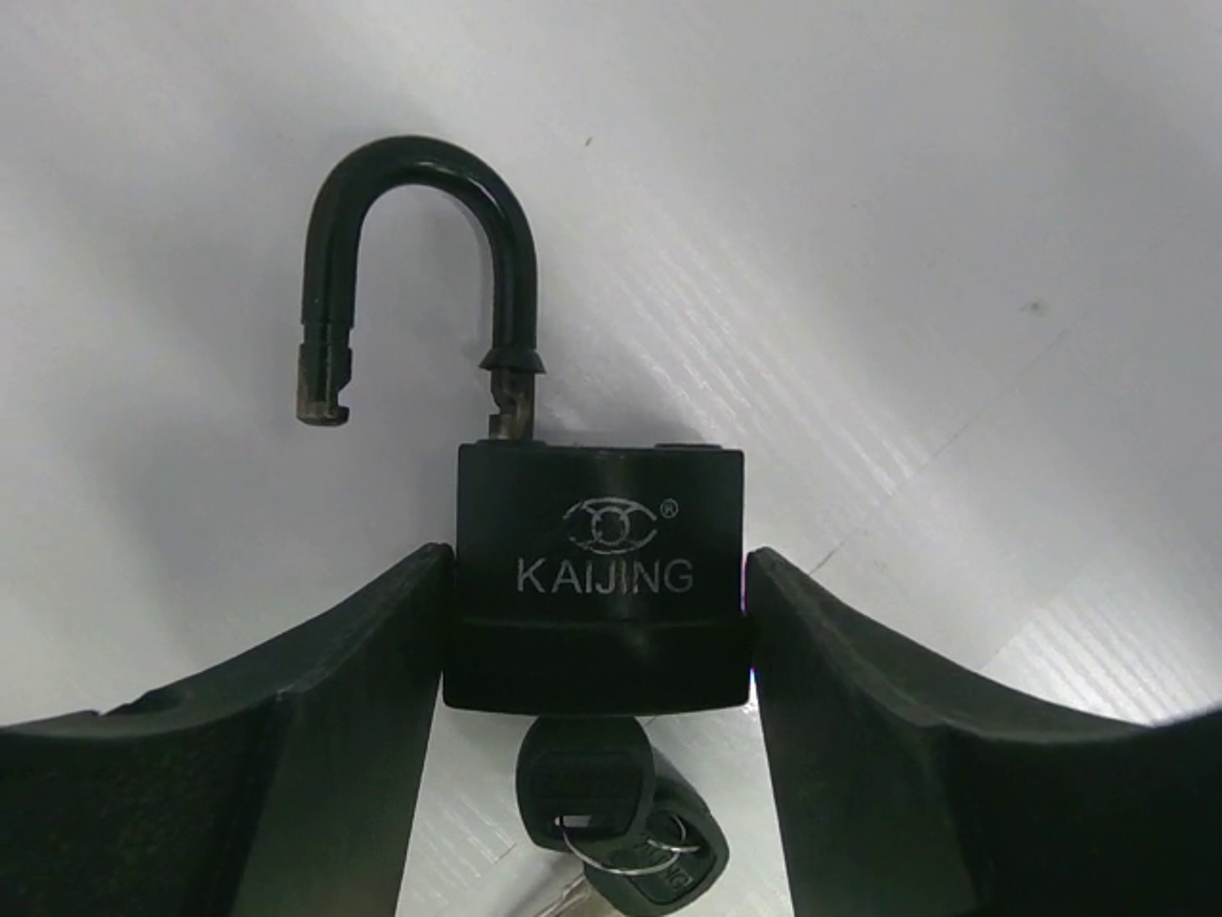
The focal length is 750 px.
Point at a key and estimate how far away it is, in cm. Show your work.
Pixel: (587, 778)
Edges: (516, 787), (653, 787)
Apparent size = 653 - 516 = 137 px
Physical size ≈ 2.4 cm
Distance from the camera = focal length * physical size / apparent size = 750 * 2.4 / 137 = 13.1 cm
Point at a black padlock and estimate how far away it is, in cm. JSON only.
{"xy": [600, 554], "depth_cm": 12.7}
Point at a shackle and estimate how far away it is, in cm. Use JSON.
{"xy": [388, 163], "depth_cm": 12.4}
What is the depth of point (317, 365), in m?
0.118
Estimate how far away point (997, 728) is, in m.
0.063
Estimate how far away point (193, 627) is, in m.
0.142
